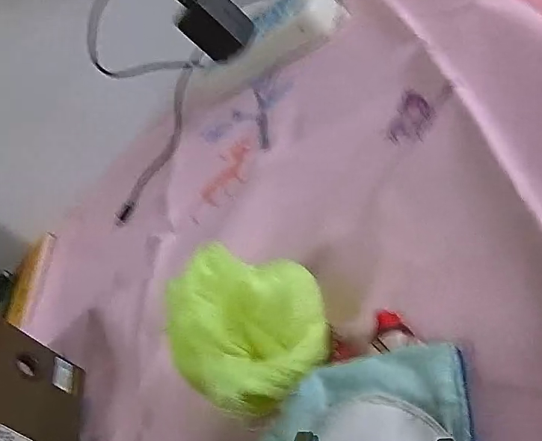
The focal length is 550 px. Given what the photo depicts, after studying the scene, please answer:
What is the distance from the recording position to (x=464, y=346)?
0.198 meters

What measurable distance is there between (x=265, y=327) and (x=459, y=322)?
7.8cm

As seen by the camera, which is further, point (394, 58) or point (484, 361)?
point (394, 58)

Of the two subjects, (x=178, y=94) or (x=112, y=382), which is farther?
(x=178, y=94)

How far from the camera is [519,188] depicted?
0.723ft

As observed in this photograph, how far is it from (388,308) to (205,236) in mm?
191

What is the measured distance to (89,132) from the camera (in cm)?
68.0

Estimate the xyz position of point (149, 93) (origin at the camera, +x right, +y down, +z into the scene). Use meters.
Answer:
(-0.151, -0.157, 0.661)

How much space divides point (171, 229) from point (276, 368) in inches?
9.88

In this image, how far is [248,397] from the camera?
8.72 inches

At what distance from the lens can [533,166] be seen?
22.7 cm

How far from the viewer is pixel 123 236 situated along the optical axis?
20.95 inches

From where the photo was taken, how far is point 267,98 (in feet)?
1.599

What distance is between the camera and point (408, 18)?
1.303ft

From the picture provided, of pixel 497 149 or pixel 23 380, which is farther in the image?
pixel 23 380

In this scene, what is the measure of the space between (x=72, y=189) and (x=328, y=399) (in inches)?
24.37

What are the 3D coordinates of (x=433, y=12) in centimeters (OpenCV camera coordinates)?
(11.2, -15.7, 38.1)
